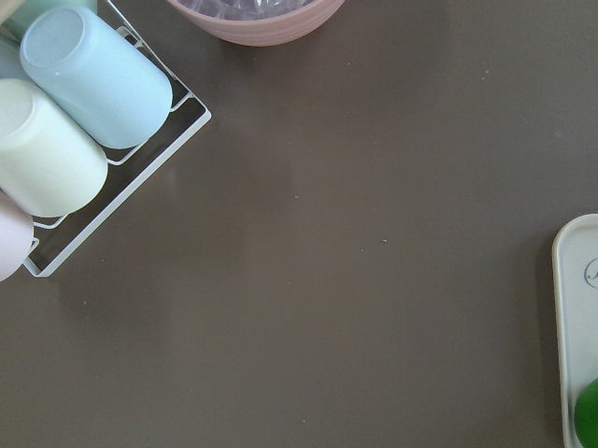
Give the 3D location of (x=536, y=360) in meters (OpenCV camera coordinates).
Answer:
(0.202, 0.114, 0.368)

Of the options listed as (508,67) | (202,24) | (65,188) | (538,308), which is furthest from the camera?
(508,67)

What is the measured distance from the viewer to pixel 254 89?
0.421 metres

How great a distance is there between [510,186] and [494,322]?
121 millimetres

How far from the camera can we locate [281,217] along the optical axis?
15.88 inches

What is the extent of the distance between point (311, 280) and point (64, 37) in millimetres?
261

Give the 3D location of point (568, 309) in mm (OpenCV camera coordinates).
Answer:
(229, 71, 369)

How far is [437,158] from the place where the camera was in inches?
15.62

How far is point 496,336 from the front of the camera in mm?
374

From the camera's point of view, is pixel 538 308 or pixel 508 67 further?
pixel 508 67

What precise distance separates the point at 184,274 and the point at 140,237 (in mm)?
57

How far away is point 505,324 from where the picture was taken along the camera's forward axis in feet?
1.227

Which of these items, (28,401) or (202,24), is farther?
(28,401)

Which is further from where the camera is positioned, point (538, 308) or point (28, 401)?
point (28, 401)

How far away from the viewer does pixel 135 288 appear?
408mm

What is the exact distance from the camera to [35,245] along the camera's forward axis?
415mm

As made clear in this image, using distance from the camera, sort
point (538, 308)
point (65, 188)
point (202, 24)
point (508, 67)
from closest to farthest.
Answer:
point (65, 188) < point (202, 24) < point (538, 308) < point (508, 67)

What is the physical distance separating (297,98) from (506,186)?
0.682ft

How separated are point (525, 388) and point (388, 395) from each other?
11.5 cm

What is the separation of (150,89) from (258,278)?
0.183 m

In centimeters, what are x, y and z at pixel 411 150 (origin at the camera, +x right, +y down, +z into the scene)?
(10.3, -7.0, 40.0)

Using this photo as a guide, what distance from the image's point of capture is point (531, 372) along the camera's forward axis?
1.205 feet

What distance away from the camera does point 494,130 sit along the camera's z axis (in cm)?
39.5
